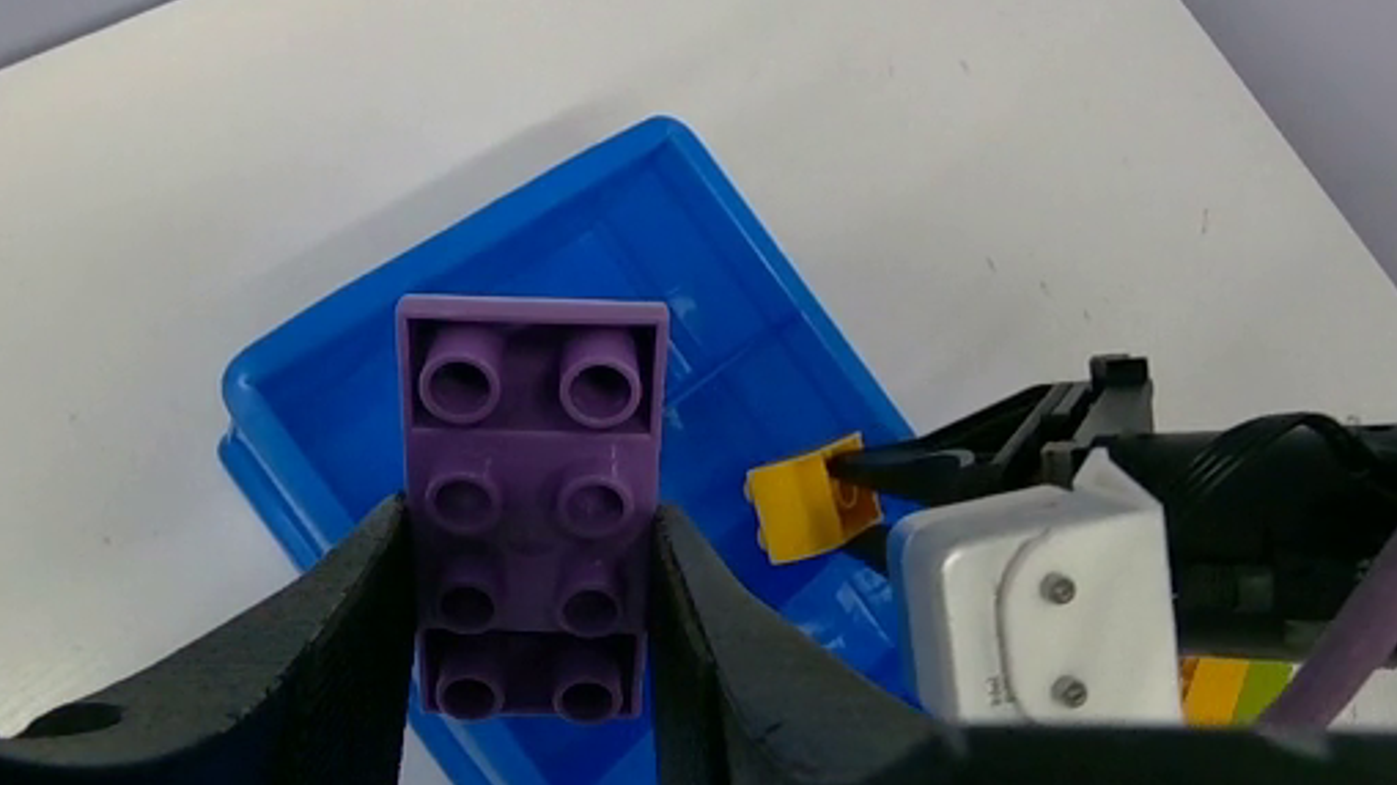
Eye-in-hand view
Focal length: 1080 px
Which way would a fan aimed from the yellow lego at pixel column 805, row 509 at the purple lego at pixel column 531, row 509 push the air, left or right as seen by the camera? left
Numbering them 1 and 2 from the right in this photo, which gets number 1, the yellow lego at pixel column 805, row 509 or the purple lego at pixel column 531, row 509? the yellow lego
